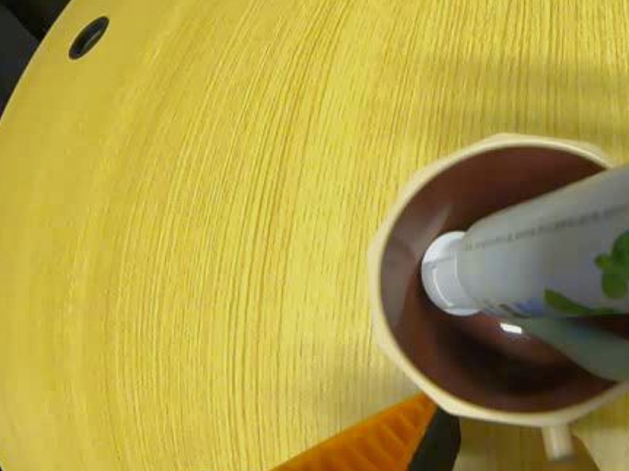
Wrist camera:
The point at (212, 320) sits 272 mm from the camera.
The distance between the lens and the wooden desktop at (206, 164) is 306 mm.
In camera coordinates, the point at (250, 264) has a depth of 269 mm.
